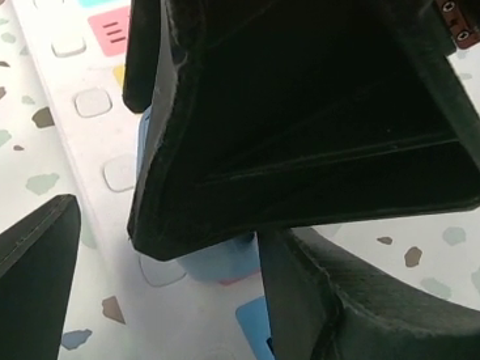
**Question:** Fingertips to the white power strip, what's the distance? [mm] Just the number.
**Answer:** 69

